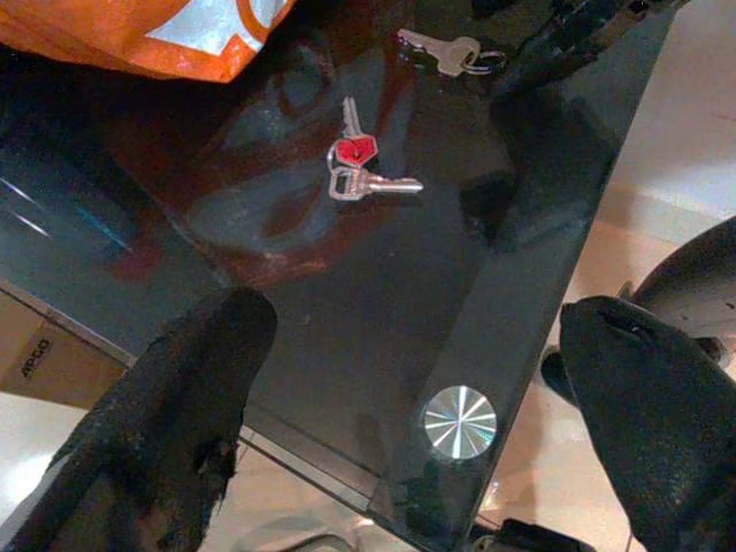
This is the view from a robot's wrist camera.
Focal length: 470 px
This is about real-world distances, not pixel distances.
The point at (579, 215) is how far from the point at (396, 102)?
11.3 centimeters.
Which one is farther, camera-wise: the point at (561, 460) or the point at (579, 215)?
The point at (561, 460).
From the camera's point of view, is the point at (455, 312) more than 40 centimeters away? Return a boolean.
False
